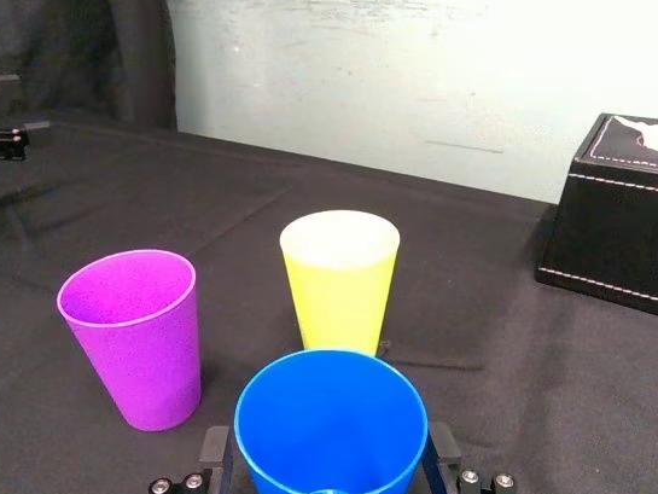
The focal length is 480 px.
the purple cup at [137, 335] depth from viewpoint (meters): 0.205
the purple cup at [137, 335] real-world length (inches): 3.6
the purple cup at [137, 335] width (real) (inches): 2.3
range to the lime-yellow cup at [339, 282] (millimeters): 234
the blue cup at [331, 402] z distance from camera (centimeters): 18.4
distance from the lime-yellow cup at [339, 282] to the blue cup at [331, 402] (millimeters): 69
